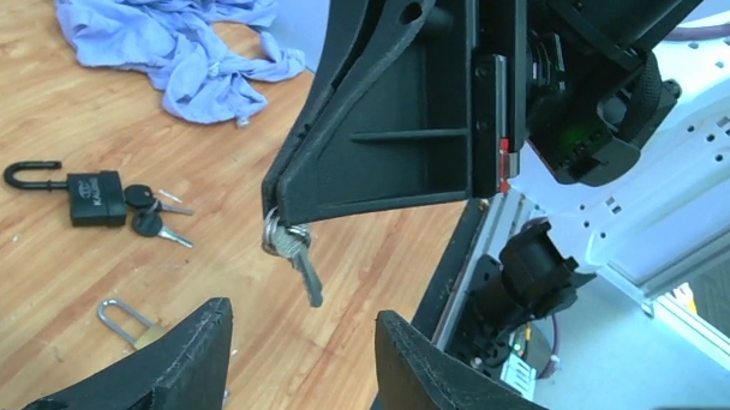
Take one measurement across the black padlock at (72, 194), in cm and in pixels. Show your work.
Physical span ≈ 11.0 cm
Endpoints: (6, 182), (125, 204)
Span in pixels = sqrt((125 - 6)^2 + (204 - 182)^2) = 121 px
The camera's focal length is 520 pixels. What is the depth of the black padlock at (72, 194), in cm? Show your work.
Distance = focal length * physical span / span in pixels = 520 * 11.0 / 121 = 47.3 cm
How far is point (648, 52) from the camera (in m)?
0.252
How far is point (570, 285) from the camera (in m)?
0.530
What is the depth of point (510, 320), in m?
0.603
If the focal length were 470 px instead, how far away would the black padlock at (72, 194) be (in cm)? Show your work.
Distance = focal length * physical span / span in pixels = 470 * 11.0 / 121 = 42.7 cm
